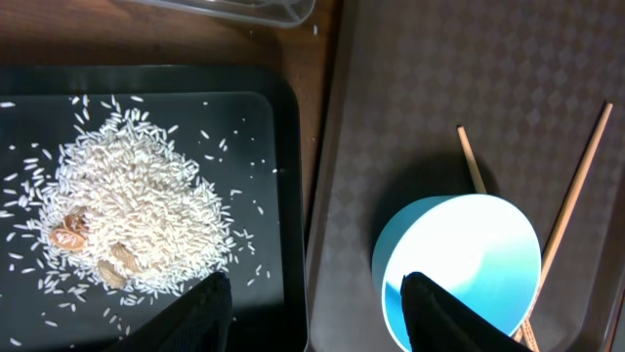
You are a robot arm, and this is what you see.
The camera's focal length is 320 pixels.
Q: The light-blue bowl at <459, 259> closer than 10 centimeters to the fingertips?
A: No.
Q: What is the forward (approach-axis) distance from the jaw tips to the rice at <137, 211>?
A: Around 8.7 centimeters to go.
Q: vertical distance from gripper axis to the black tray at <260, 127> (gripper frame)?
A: Approximately 0.9 centimeters up.
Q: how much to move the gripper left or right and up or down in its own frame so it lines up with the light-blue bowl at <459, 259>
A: Shift 11.8 centimeters to the right and 10.1 centimeters down.
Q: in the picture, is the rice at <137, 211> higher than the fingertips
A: Yes.
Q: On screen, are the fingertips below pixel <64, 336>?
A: No.
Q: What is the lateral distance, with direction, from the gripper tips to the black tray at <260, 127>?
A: Maybe 3.5 centimeters to the left.
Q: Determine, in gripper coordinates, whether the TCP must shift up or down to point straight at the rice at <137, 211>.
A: In gripper coordinates, the vertical direction toward the rice at <137, 211> is down.
